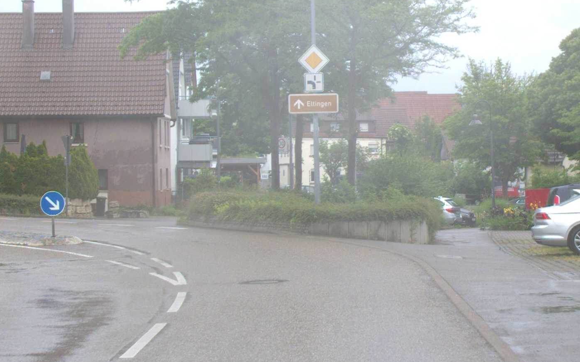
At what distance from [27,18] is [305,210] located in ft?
140

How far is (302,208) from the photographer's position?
37077 millimetres

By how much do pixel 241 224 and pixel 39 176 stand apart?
2303cm

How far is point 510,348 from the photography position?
12.6 metres

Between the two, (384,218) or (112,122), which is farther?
(112,122)

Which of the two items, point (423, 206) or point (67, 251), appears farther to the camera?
point (423, 206)

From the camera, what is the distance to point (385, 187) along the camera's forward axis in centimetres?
3995

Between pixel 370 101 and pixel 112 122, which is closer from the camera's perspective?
pixel 370 101

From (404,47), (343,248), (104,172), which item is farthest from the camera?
(104,172)

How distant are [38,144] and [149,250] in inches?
1241

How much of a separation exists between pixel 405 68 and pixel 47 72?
3815cm

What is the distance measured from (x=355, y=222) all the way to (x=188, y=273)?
1234 centimetres

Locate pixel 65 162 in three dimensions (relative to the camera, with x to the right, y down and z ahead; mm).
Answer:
(-9546, -762, 60716)

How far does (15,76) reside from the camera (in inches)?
2897

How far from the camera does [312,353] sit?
12.5 m

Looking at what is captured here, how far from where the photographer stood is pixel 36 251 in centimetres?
3120

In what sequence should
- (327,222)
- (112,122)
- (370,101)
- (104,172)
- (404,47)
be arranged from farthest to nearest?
(112,122) → (104,172) → (370,101) → (404,47) → (327,222)

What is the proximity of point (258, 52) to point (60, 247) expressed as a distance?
1310cm

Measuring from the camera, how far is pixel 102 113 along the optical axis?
236 feet

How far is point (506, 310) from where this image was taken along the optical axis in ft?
51.8

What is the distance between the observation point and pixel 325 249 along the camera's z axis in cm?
2914

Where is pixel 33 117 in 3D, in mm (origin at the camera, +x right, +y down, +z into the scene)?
(-12963, -3187, 72236)

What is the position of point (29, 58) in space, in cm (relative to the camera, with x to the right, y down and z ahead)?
(-1357, -634, 7434)
